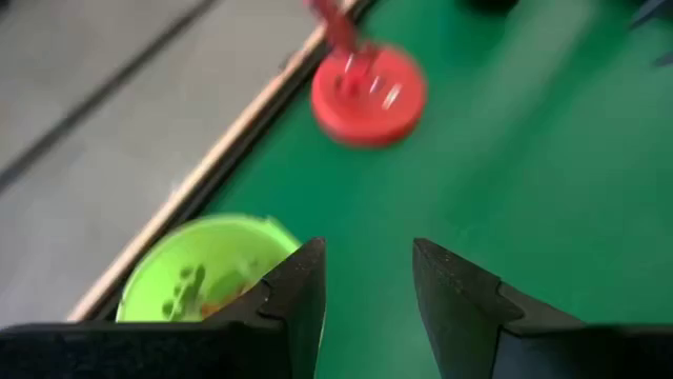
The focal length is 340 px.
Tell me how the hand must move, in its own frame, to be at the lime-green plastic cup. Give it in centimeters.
13.4 centimetres to the left, 11.7 centimetres down and 18.9 centimetres forward
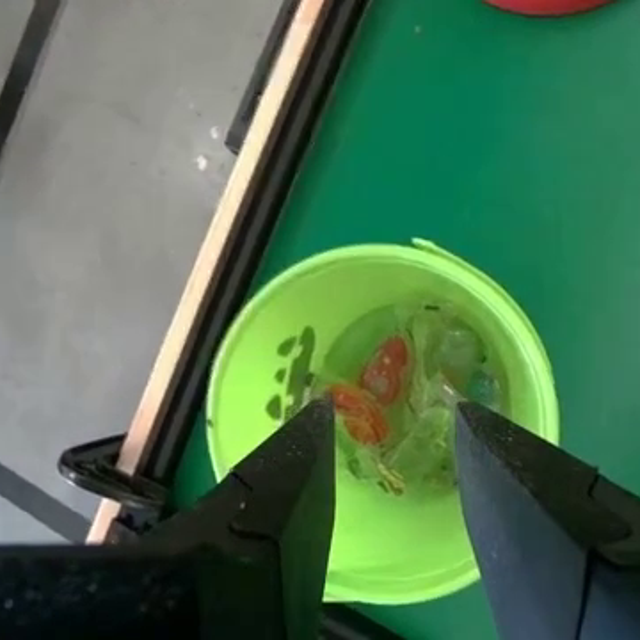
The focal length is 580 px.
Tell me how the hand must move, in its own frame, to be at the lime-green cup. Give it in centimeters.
1.5 centimetres to the right, 13.2 centimetres down and 11.0 centimetres forward
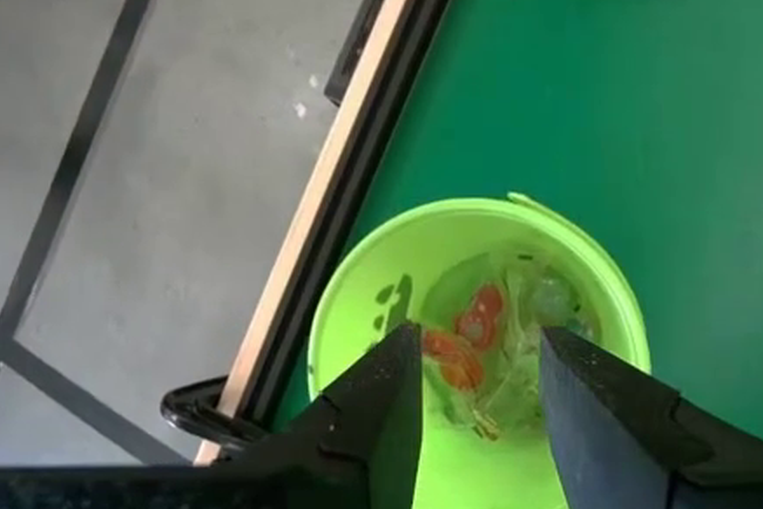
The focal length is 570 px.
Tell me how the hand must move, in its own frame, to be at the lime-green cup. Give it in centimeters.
1.7 centimetres to the right, 14.5 centimetres down and 11.2 centimetres forward
